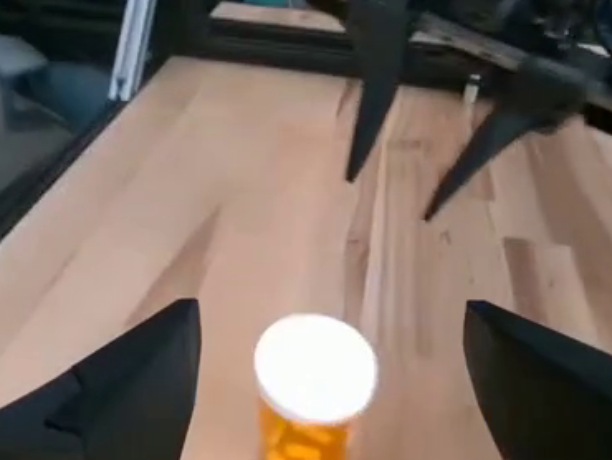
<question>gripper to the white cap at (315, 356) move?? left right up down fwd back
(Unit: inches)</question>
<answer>0.0 in to the left, then 2.4 in down, then 3.0 in forward</answer>
